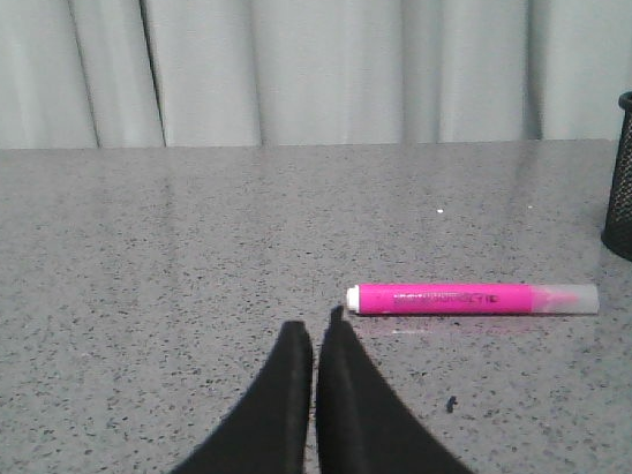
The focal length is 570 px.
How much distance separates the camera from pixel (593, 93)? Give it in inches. 24.0 in.
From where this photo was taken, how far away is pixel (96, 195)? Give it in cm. 49.4 cm.
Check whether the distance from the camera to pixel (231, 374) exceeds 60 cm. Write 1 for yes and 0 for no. 0
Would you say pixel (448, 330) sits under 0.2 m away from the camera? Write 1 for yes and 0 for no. 0
